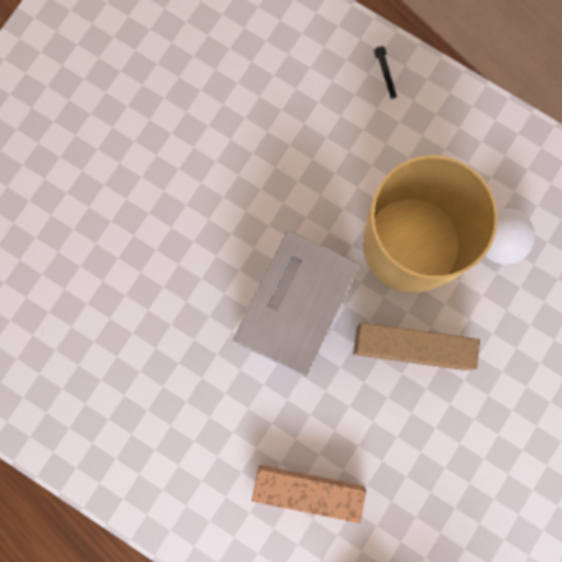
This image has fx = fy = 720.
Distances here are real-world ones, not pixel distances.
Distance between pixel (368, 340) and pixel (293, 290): 64 mm
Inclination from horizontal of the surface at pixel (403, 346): 0°
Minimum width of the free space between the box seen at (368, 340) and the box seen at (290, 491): 90 mm
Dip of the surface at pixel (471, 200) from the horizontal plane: 89°
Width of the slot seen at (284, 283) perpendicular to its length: 7 mm
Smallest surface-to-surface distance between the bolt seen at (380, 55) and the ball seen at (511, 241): 115 mm
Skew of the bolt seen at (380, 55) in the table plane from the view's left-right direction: 75°
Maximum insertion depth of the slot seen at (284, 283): 6 mm
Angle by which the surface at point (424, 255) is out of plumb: 90°
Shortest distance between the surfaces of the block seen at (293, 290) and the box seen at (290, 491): 67 mm
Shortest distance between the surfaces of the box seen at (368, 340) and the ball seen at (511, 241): 59 mm
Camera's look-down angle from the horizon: 82°
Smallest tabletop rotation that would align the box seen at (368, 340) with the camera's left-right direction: 8°
